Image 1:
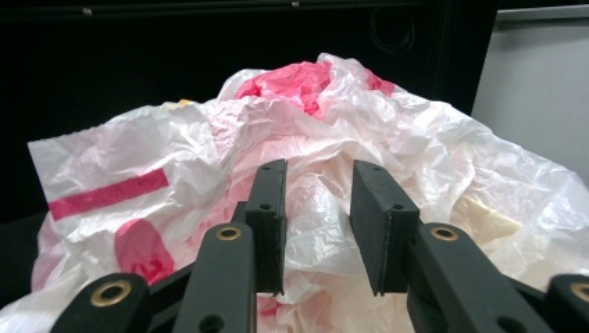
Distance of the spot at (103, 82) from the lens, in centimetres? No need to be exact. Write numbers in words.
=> One hundred three centimetres.
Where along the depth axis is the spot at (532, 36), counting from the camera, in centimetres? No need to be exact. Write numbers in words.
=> One hundred twenty-six centimetres.
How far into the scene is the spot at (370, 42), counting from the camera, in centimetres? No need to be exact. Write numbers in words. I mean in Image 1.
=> One hundred thirty-six centimetres.
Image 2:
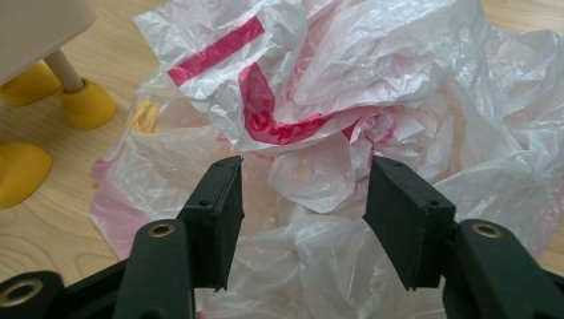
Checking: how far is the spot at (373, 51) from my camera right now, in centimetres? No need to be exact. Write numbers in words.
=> Ten centimetres.
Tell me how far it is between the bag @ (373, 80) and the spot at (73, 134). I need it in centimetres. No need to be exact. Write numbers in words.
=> Twenty-two centimetres.
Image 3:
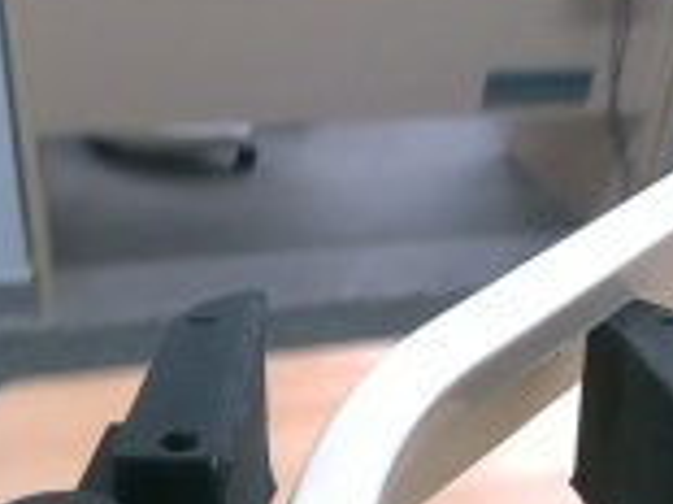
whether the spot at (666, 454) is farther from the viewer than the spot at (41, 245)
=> Nope.
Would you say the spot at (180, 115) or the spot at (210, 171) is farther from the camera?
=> The spot at (210, 171).
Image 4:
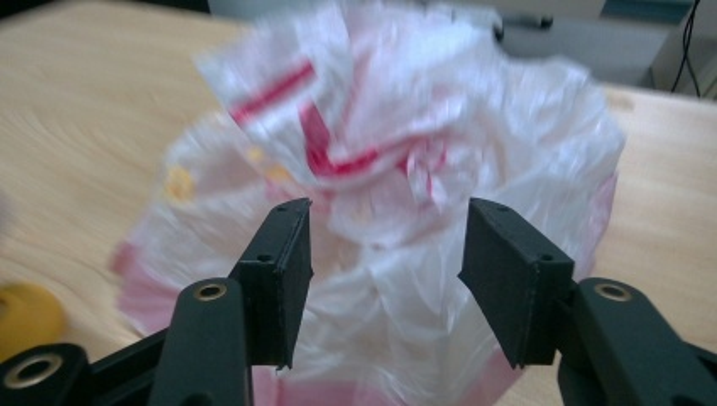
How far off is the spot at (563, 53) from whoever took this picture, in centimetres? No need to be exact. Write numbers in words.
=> One hundred fifty-nine centimetres.
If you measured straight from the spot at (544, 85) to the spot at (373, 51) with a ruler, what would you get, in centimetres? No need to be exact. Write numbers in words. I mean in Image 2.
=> Eleven centimetres.
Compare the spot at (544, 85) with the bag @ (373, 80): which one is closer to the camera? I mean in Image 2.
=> The bag @ (373, 80).
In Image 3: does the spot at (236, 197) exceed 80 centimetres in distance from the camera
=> Yep.
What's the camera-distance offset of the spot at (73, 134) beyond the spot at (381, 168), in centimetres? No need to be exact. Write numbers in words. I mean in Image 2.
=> Thirteen centimetres.
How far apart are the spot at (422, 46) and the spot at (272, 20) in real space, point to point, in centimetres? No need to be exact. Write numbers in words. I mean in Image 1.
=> Seventy-one centimetres.
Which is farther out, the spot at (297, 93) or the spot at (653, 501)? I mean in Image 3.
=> The spot at (297, 93).
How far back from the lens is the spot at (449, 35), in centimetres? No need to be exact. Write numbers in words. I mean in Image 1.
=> One hundred twenty-nine centimetres.
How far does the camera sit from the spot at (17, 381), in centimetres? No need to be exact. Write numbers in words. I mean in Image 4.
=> Five centimetres.
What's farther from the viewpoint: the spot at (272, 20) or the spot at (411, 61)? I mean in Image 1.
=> The spot at (411, 61).
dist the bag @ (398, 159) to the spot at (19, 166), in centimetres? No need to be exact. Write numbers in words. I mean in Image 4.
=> Twenty-nine centimetres.
